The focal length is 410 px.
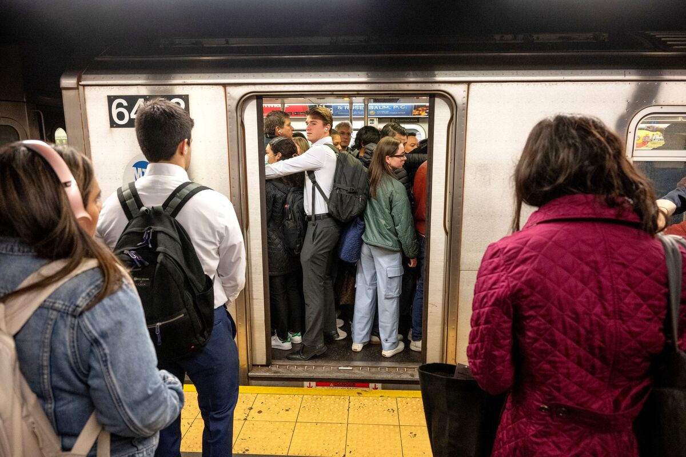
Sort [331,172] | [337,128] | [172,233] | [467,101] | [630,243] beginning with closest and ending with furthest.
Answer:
[630,243] < [172,233] < [467,101] < [331,172] < [337,128]

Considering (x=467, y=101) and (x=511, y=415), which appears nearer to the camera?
(x=511, y=415)

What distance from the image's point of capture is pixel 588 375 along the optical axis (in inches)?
45.6

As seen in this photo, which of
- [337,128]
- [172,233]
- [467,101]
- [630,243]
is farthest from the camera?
[337,128]

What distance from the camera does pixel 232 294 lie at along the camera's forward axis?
2141 mm

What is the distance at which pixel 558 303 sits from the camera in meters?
1.15

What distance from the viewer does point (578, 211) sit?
3.80 feet

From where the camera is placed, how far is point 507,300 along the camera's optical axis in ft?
3.83

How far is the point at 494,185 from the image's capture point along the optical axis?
9.86ft

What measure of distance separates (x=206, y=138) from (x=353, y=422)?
233 centimetres

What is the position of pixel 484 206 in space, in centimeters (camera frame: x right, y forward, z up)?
(106, 304, 16)

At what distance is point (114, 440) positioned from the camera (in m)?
1.15

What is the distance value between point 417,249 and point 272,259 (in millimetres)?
1314

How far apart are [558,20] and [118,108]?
12.3ft

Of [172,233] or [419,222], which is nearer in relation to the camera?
[172,233]

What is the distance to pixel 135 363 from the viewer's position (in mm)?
1051

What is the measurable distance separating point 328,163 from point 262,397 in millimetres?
1991

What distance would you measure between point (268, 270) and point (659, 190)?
2996 mm

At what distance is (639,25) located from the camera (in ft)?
12.2

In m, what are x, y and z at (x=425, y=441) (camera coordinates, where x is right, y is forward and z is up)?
(0.55, 2.71, -1.42)

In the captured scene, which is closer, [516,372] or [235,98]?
[516,372]

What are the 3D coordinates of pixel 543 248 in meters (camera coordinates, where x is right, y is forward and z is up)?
(0.57, 1.16, -0.06)

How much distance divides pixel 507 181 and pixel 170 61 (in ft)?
8.71
